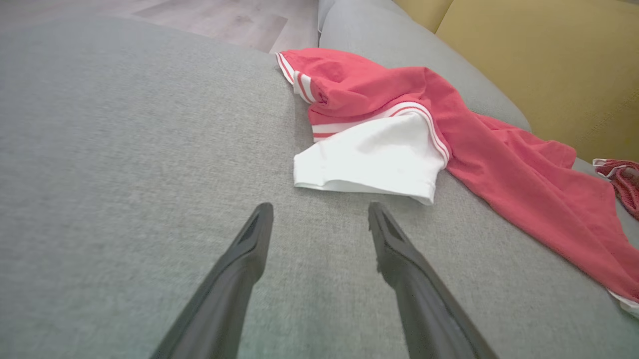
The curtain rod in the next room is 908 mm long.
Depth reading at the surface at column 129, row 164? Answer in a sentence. The depth is 14.5 cm.
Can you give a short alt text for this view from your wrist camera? A gripper reaches toward a crumpled red and white garment on a grey sofa.
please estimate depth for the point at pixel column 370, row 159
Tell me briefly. Roughly 17.4 cm from the viewpoint.
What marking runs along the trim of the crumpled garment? The trim has contrasting red and white stripes.
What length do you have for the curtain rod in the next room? The curtain rod in the next room is 908 mm long.
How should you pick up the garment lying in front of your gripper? Pinch a fold and lift gently.
